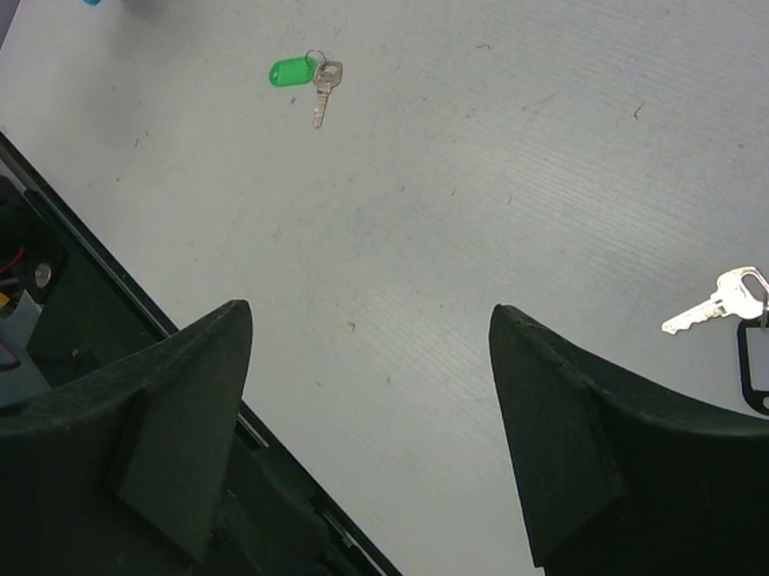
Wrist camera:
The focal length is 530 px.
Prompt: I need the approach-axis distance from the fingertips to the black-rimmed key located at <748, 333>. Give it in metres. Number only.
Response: 0.054

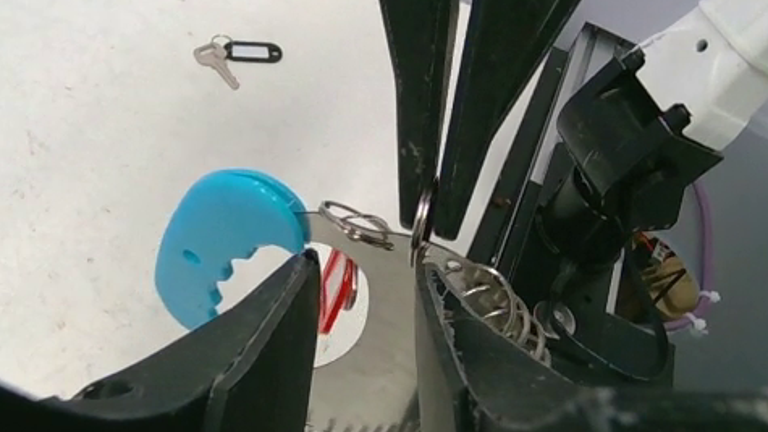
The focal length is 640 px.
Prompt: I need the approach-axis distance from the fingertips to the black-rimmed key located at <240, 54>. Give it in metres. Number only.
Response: 0.343

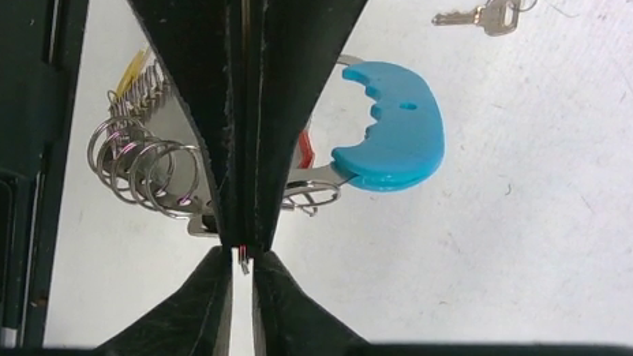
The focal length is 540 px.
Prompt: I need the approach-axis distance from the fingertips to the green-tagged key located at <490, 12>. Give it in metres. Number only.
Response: 0.222

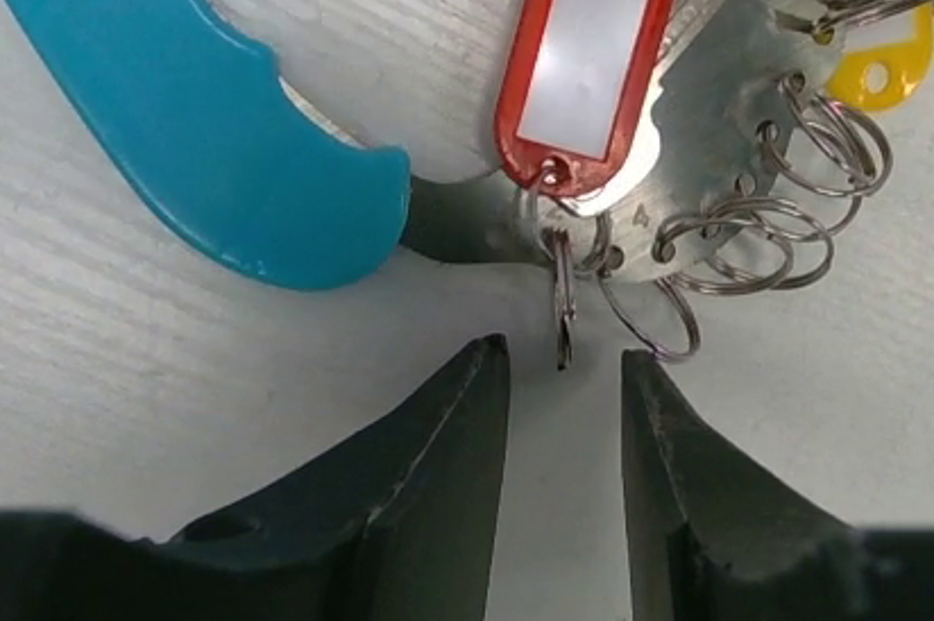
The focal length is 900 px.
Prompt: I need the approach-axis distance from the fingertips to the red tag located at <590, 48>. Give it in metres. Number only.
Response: 0.033

